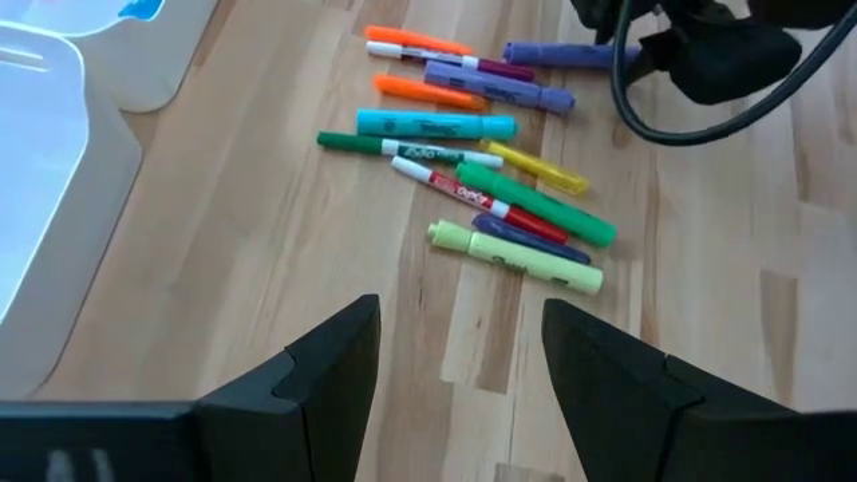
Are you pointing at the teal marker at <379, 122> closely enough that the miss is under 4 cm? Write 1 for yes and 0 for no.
0
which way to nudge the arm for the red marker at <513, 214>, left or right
right
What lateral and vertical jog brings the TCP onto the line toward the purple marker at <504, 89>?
right: 4.6 cm; up: 5.5 cm
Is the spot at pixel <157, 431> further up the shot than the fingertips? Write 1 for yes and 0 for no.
0
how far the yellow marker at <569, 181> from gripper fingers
approximately 24.4 cm
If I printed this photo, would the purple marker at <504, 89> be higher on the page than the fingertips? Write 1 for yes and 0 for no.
1
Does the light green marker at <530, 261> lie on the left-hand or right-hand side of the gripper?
right
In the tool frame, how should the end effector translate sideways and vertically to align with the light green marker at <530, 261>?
right: 5.7 cm; down: 5.6 cm
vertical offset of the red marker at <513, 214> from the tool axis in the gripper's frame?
down: 3.0 cm
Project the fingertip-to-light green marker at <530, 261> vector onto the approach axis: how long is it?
approximately 17.8 cm
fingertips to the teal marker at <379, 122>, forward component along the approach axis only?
approximately 23.1 cm
